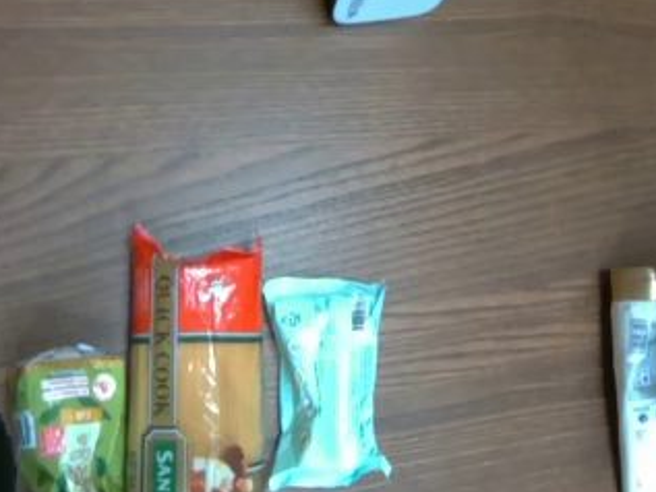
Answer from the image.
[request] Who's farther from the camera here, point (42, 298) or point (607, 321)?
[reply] point (607, 321)
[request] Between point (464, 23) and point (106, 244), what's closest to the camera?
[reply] point (106, 244)
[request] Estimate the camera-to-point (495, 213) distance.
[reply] about 19.9 inches
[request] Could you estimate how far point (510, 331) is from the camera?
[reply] about 19.5 inches
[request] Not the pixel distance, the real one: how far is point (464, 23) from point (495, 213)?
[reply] about 6.1 inches
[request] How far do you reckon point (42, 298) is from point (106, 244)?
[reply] about 1.9 inches
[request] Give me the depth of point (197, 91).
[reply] about 18.2 inches
